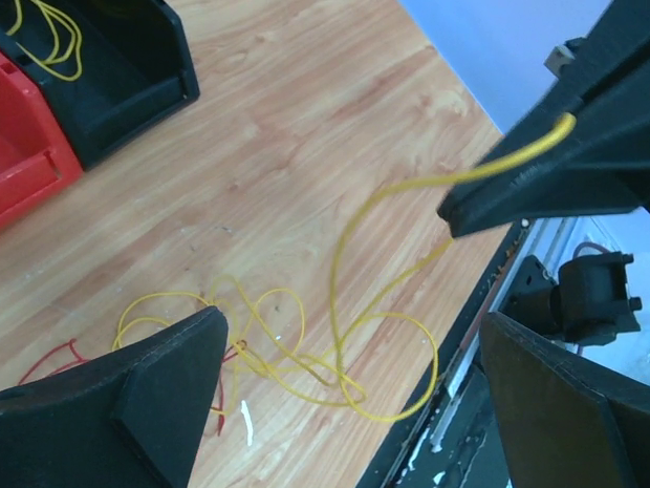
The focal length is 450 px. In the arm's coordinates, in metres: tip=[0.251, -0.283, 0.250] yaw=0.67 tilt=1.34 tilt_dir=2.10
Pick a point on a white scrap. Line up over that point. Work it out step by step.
White scrap: pixel (246, 415)
Spot straight below the gripper: (190, 392)
Offset right in the image ≈ 0.046 m
Offset up in the image ≈ -0.012 m
Image right, in the arm's axes = (cos(yaw), sin(yaw)) = (cos(0.67), sin(0.67)) = (0.784, 0.621)
Image up, in the arm's axes = (-sin(yaw), cos(yaw)) = (-0.621, 0.784)
Move = offset right × image right + offset up × image up = 0.046 × (0.784, 0.621) + (-0.012) × (-0.621, 0.784) = (0.044, 0.019) m
New position = tip + move = (0.251, -0.283) + (0.044, 0.019) = (0.295, -0.264) m
Length of the move = √(0.044² + 0.019²) = 0.048 m
Lined up before the move (within 0.02 m)? 0.048 ≥ 0.02, so no
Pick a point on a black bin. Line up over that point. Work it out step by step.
Black bin: pixel (135, 39)
Spot straight below the gripper: (190, 392)
Offset right in the image ≈ -0.099 m
Offset up in the image ≈ 0.263 m
Image right, in the arm's axes = (cos(yaw), sin(yaw)) = (cos(0.67), sin(0.67)) = (0.784, 0.621)
Image up, in the arm's axes = (-sin(yaw), cos(yaw)) = (-0.621, 0.784)
Move = offset right × image right + offset up × image up = -0.099 × (0.784, 0.621) + 0.263 × (-0.621, 0.784) = (-0.241, 0.145) m
New position = tip + move = (0.251, -0.283) + (-0.241, 0.145) = (0.010, -0.138) m
Length of the move = √((-0.241)² + 0.145²) = 0.281 m
Lined up before the move (within 0.02 m)? 0.281 ≥ 0.02, so no
